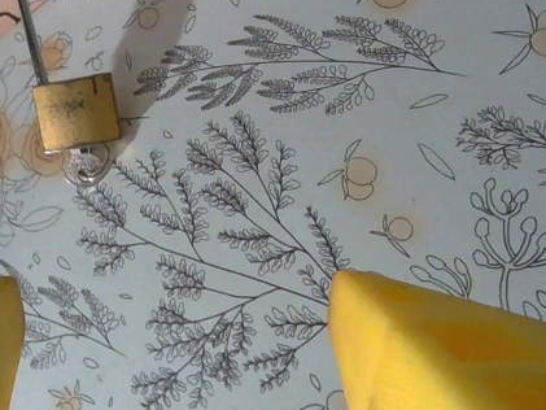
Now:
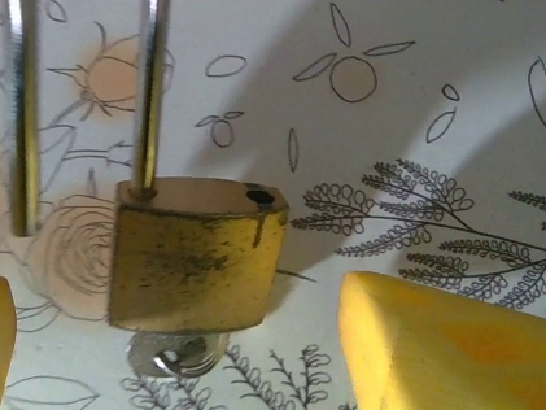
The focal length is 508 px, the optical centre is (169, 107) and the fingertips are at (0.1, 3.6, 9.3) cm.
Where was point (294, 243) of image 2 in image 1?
[136, 102]
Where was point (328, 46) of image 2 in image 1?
[135, 7]
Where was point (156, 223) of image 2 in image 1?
[46, 90]
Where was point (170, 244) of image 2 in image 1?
[55, 98]
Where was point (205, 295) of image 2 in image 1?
[80, 122]
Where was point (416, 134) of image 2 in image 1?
[181, 31]
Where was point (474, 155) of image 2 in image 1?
[207, 31]
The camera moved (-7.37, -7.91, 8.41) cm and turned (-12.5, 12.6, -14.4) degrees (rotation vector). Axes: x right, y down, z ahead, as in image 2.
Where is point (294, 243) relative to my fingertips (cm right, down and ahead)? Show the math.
In image 1: (136, 102)
Lens distortion: small
With the camera's turn undone = (136, 102) rotated by (12.5, -12.6, 14.4) degrees = (35, -36)
Parallax in y = -36 - 243 = -279 px
Pixels from centre = -36 - 107 = -143 px
Depth = (focal length * move down - pixels from centre * move ahead) / parallax = (508 * (-7.91) - (-143) * 8.41) / (-279) = (-4018.28 - (-1202.63)) / (-279) = -2815.65 / (-279) = 10.1 cm
Right of the camera = (x - centre x) * depth / focal length = (294 - 169) * 10.1 / 508 = 2.5 cm
Down from the camera = (y - centre y) * depth / focal length = (243 - 107) * 10.1 / 508 = 2.7 cm
Offset = (right, down, depth) - fingertips = (2.5, 2.7, 10.1) - (0.1, 3.6, 9.3) = (2.4, -0.9, 0.8) cm
Would the fingertips close on that exact spot? maybe
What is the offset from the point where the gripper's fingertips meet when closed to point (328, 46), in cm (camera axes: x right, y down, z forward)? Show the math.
In image 1: (135, 7)
Lens distortion: small
With the camera's turn undone = (135, 7) rotated by (12.5, -12.6, 14.4) degrees = (58, -142)
Parallax in x = 58 - 328 = -270 px
Pixels from centre = 58 - 169 = -111 px
Depth = (focal length * move right - pixels from centre * move ahead) / parallax = (508 * (-7.37) - (-111) * 8.41) / (-270) = (-3743.96 - (-933.51)) / (-270) = -2810.45 / (-270) = 10.4 cm
Right of the camera = (x - centre x) * depth / focal length = (328 - 169) * 10.4 / 508 = 3.3 cm
Down from the camera = (y - centre y) * depth / focal length = (46 - 107) * 10.4 / 508 = -1.2 cm
Offset = (right, down, depth) - fingertips = (3.3, -1.2, 10.4) - (0.1, 3.6, 9.3) = (3.2, -4.8, 1.1) cm
Would the fingertips close on that exact spot? no
